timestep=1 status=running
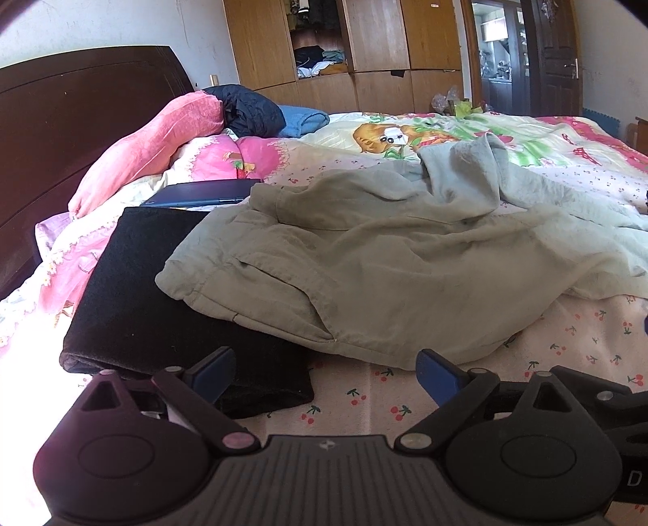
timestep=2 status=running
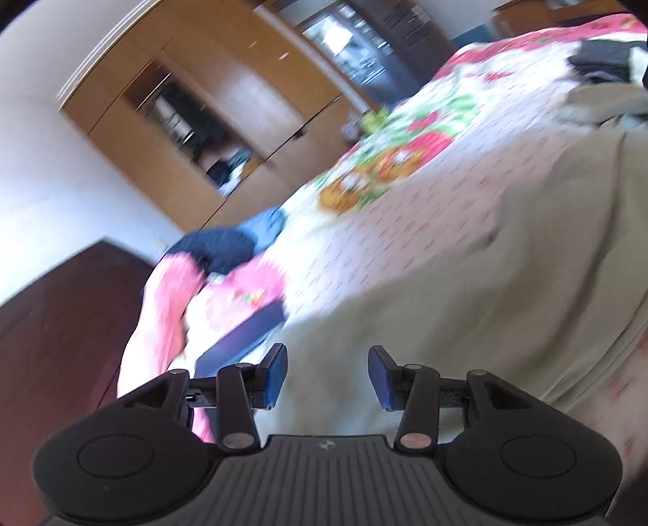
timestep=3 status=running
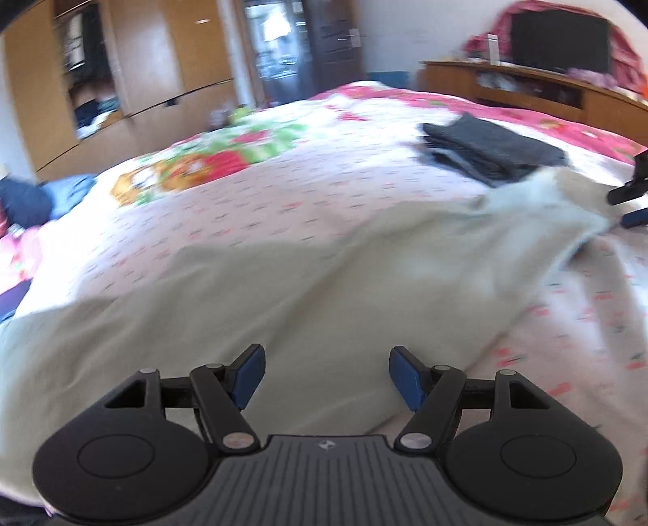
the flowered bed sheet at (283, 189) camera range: 37cm.
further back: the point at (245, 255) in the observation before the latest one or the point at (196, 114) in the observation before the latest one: The point at (196, 114) in the observation before the latest one.
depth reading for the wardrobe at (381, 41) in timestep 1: 156cm.
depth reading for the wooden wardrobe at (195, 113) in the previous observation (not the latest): 182cm.
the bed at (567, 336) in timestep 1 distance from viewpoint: 17cm.
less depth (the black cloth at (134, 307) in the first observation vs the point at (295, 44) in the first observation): The black cloth at (134, 307) in the first observation.
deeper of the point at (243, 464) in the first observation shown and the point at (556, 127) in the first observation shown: The point at (556, 127) in the first observation shown.
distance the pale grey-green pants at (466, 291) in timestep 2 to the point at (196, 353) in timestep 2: 59cm.
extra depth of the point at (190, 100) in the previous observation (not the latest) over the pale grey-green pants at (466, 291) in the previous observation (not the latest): 155cm.
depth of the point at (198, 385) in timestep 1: 10cm.
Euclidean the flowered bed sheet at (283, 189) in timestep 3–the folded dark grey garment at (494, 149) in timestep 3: 29cm.
